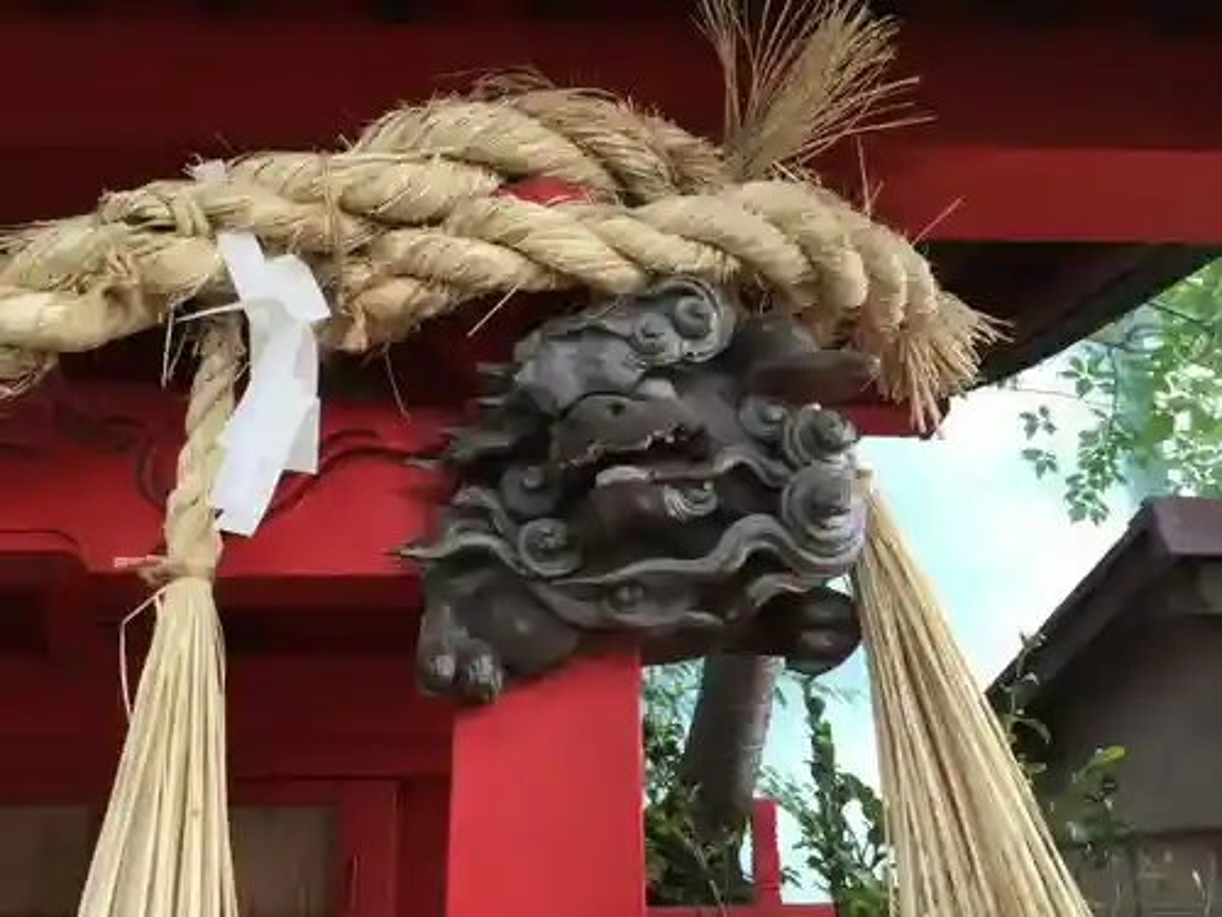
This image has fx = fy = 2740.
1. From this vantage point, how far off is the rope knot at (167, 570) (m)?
1.989
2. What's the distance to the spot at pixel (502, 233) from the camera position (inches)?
80.5
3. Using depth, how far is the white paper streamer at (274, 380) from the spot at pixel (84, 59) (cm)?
40.7
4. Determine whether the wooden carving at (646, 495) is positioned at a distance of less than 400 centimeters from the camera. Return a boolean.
True
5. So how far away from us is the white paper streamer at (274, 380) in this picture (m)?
2.025
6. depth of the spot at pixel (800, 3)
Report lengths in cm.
229.2
